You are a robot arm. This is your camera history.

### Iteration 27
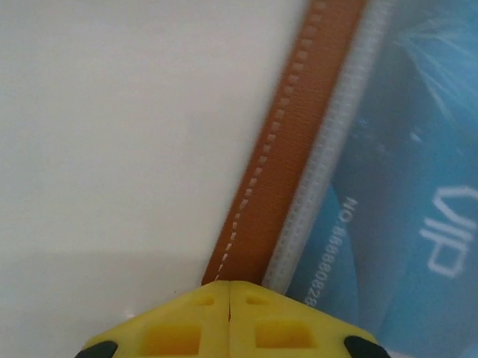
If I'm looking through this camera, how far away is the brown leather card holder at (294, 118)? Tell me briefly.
Approximately 0.093 m.
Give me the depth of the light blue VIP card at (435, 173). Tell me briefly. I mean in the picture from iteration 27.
Around 0.095 m.

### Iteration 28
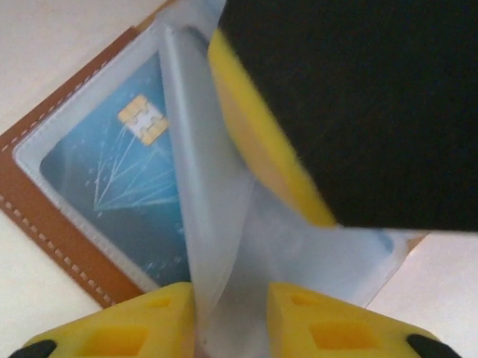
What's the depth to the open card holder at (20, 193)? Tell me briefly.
Roughly 0.093 m from the viewpoint.

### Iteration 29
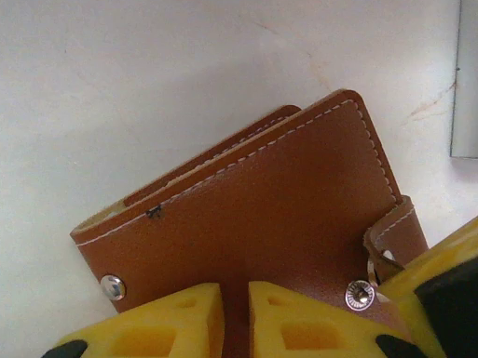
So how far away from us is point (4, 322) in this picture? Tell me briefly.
Depth: 0.085 m.
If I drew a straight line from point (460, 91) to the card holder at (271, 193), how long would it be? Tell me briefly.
That's roughly 0.094 m.
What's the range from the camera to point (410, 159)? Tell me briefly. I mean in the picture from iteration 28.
Its depth is about 0.044 m.
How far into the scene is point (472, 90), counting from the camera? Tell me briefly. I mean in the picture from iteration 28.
I'd say 0.037 m.
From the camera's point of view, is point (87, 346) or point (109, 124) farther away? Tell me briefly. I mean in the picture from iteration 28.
Point (109, 124).
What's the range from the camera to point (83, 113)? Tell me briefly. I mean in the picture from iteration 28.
Depth: 0.091 m.
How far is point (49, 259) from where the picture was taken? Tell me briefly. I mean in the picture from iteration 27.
Somewhere near 0.099 m.
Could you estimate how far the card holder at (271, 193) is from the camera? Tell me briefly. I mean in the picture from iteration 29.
Close to 0.091 m.
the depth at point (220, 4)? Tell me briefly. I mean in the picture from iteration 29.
Estimated at 0.102 m.
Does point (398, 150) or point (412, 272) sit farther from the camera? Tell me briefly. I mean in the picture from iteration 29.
Point (398, 150), it's more distant.
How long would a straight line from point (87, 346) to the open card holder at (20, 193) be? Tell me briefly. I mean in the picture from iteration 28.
They're about 0.049 m apart.
